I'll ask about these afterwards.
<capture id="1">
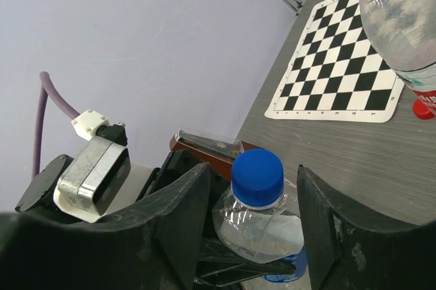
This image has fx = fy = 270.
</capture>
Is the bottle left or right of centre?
right
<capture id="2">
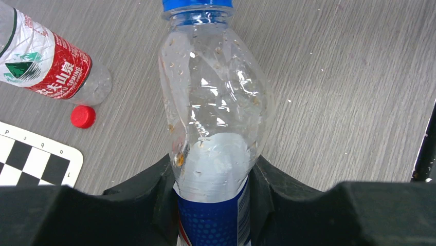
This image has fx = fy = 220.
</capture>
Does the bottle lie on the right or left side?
left
